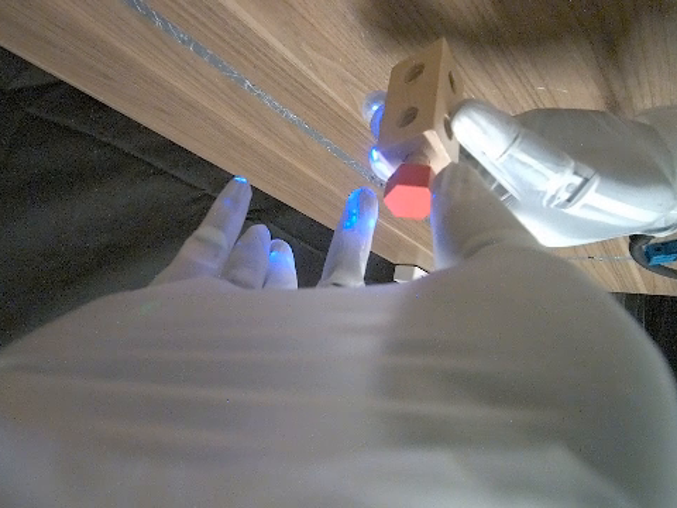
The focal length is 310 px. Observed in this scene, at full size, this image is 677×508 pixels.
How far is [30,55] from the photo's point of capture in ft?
1.252

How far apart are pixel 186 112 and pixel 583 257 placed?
711mm

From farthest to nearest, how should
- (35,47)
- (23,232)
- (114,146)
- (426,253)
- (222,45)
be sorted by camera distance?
(426,253), (114,146), (23,232), (35,47), (222,45)

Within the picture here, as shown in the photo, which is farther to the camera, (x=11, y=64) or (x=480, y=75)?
(x=11, y=64)

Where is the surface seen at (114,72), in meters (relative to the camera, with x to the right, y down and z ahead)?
(-0.289, -0.216, 0.381)

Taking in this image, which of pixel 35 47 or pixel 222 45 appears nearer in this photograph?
pixel 222 45

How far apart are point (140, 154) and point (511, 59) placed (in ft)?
1.722

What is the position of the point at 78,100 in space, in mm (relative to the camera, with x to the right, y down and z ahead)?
(-398, -216, 443)

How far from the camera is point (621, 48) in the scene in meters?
0.257

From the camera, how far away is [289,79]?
341 mm

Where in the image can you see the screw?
(406,189)

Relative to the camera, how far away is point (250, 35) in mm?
299

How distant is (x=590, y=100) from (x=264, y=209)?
1.728 feet

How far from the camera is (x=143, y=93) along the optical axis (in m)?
0.413

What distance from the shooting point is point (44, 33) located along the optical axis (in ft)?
1.111

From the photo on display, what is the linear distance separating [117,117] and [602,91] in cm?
60.7

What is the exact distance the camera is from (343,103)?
362mm

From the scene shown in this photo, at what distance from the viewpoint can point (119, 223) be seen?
1.593 ft
